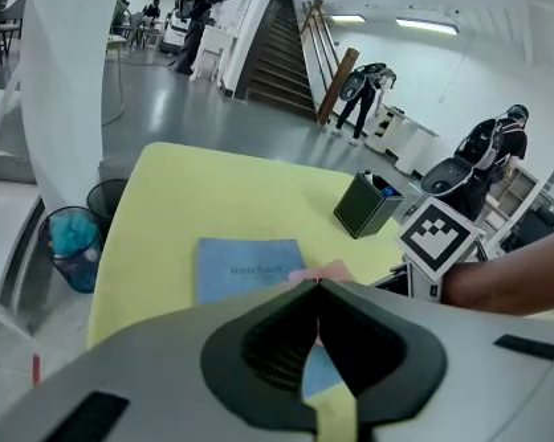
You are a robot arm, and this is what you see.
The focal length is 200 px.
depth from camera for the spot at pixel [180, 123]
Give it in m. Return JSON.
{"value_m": 1.3}
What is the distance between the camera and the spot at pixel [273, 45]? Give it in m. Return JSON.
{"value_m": 2.7}
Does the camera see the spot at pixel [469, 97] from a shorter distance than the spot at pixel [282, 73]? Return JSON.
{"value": true}
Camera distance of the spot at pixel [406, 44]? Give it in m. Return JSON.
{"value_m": 2.1}
